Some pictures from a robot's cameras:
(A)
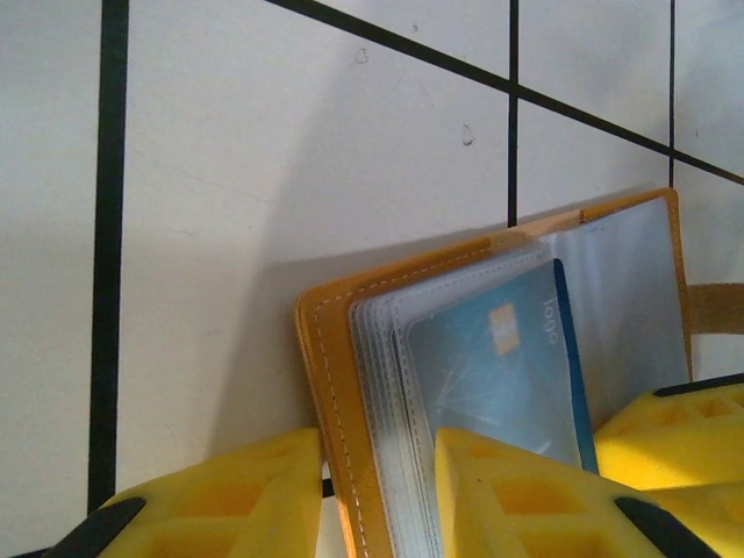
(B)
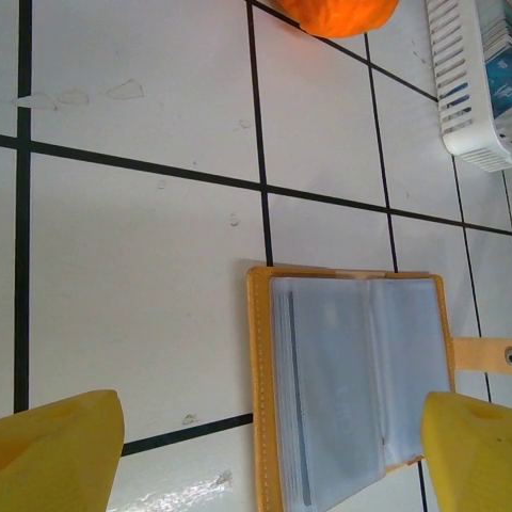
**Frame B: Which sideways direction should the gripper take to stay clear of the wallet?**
Left.

